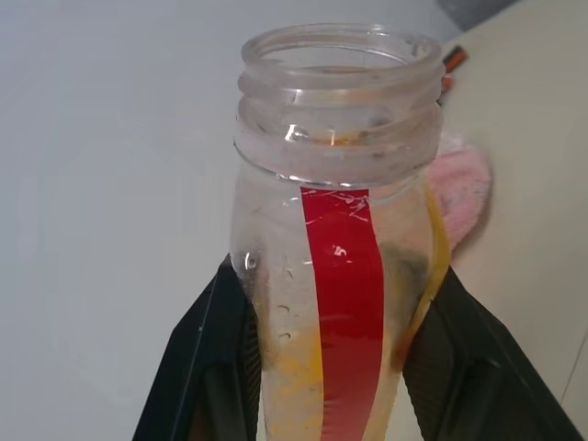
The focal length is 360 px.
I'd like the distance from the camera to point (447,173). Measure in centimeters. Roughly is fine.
36 cm
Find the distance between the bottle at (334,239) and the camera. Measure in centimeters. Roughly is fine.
6 cm
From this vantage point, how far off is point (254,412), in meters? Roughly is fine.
0.08 m
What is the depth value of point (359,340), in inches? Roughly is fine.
3 in
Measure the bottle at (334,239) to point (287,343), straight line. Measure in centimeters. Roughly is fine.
2 cm
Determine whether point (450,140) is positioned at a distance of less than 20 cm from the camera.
No
